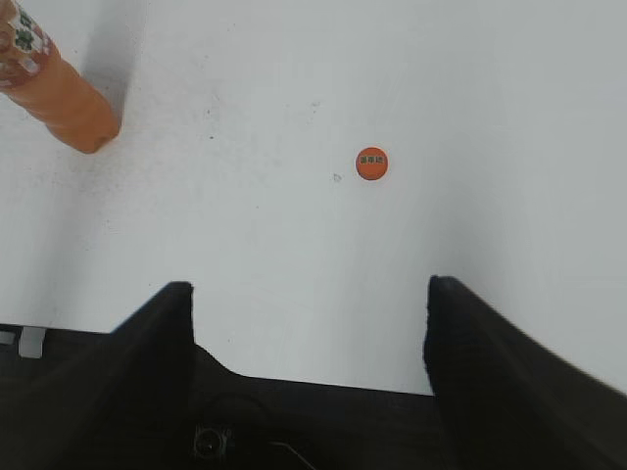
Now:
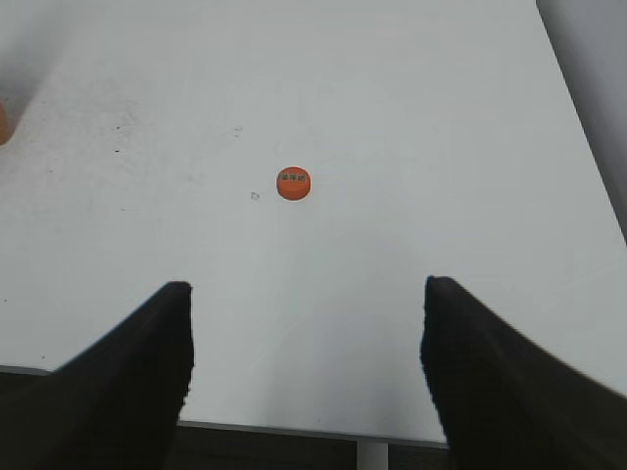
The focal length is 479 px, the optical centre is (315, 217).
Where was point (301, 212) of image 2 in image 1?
[378, 195]
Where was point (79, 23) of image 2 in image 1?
out of view
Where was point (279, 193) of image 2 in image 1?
[359, 174]
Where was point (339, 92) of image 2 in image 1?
[416, 49]
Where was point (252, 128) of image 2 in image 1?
[329, 102]
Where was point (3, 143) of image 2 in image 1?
[115, 136]
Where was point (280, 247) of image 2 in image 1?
[360, 230]
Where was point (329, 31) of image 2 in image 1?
out of view
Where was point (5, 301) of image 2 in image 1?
[145, 284]
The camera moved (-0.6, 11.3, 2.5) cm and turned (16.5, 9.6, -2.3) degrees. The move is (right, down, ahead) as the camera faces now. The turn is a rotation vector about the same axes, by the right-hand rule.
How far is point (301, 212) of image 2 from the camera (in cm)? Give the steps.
Match in image 1: (378, 195)
Lens distortion: small
Corrected for the turn = (378, 195) rotated by (-16.5, -9.6, 2.3) degrees = (296, 336)
Shift in y = 336 - 212 = 124 px
Pixels from centre = 336 - 217 = 119 px
Depth = (focal length * move down - pixels from centre * move ahead) / shift = (479 * 11.3 - 119 * 2.5) / 124 = (5412.7 - 297.5) / 124 = 5115.2 / 124 = 41.3 cm
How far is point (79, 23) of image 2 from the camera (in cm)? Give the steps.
Match in image 1: out of view, so can't triangulate
Depth ~ 54.7 cm
